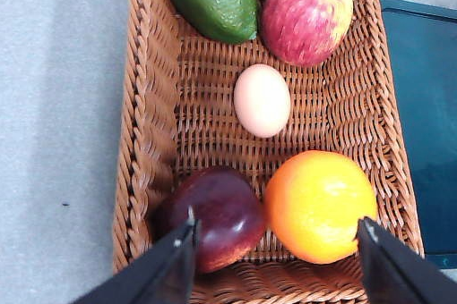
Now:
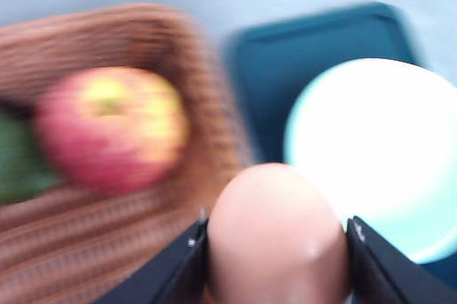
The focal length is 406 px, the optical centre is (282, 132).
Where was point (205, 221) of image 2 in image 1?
on the gripper
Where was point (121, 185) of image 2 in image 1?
[310, 49]
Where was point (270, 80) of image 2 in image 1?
[395, 40]
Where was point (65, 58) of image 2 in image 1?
out of view
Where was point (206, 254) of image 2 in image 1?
on the gripper
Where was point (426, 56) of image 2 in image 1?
out of view
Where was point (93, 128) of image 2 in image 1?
out of view
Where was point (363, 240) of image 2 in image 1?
on the gripper
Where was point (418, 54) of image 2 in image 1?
out of view
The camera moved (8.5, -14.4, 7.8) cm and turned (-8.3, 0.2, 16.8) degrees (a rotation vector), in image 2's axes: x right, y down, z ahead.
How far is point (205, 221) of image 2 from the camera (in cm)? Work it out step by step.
Match in image 1: it moves with the camera, so can't triangulate
Depth by eye: about 12.4 cm
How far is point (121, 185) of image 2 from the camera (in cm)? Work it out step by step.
Match in image 1: (310, 49)
Lens distortion: small
With the camera's turn undone = (310, 49) rotated by (8.3, -0.2, -16.8) degrees = (275, -18)
Disparity in y = -18 - 185 = -203 px
Pixels from centre = -18 - 132 = -150 px
Depth = (focal length * move down - pixels from centre * move ahead) / disparity = (406 * (-14.4) - (-150) * 7.8) / (-203) = (-5846.4 - (-1170)) / (-203) = -4676.4 / (-203) = 23.0 cm
